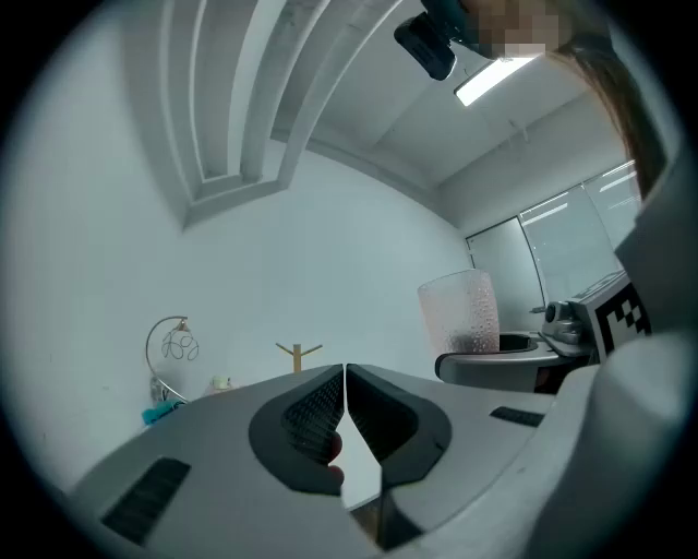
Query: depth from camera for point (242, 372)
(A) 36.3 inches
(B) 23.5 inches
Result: (B)
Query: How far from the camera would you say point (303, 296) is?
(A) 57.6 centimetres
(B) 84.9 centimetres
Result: (B)
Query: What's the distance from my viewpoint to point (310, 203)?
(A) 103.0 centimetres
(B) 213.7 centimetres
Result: (A)
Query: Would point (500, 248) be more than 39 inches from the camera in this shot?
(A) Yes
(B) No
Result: (A)
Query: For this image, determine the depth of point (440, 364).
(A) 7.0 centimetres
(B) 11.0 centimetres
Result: (B)
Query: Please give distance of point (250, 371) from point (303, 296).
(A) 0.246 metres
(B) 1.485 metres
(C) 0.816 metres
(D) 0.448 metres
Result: (D)
